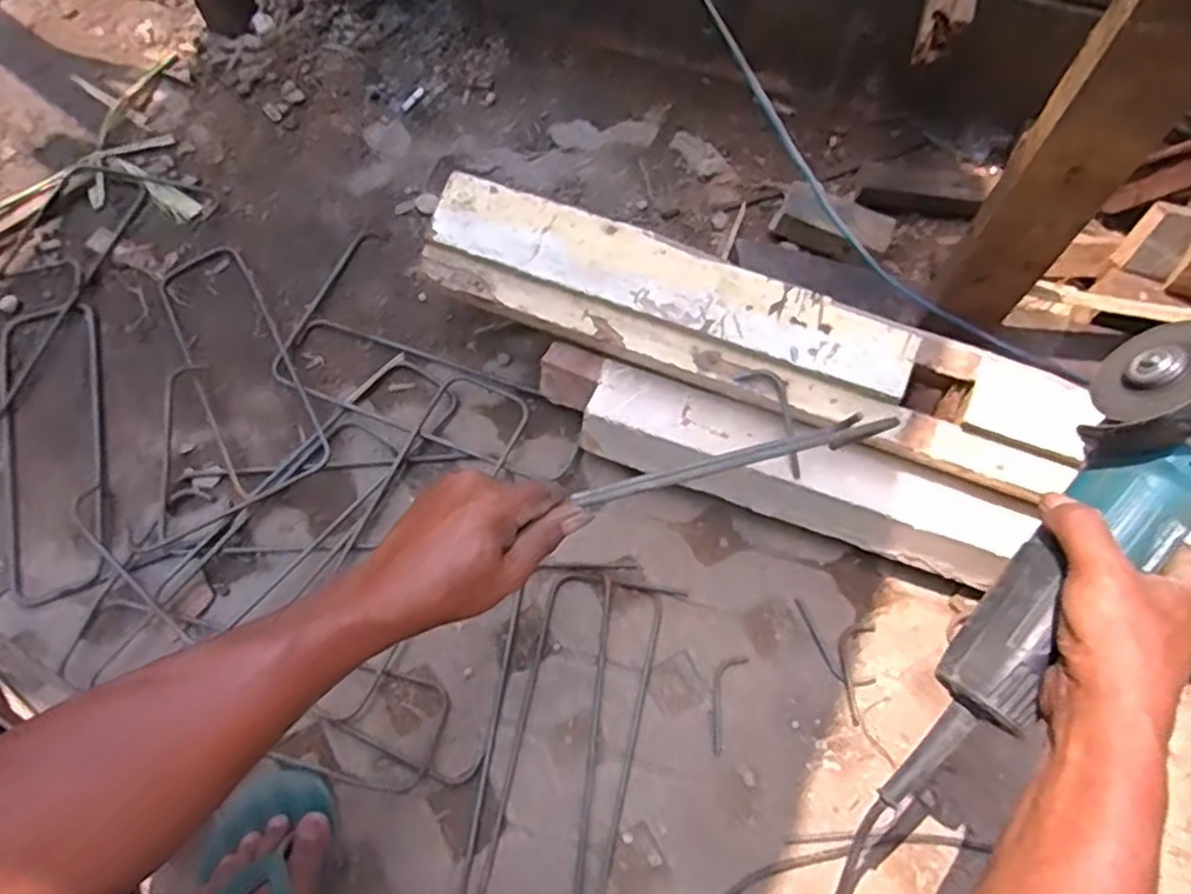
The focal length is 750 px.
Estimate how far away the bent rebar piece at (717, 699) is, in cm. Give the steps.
Edges: (742, 655), (713, 755)
Real size ≈ 9.6 cm
Size in pixels = sqrt((742 - 713)^2 + (755 - 655)^2) = 104 px
Depth = focal length * real size / size in pixels = 750 * 9.6 / 104 = 69.2 cm
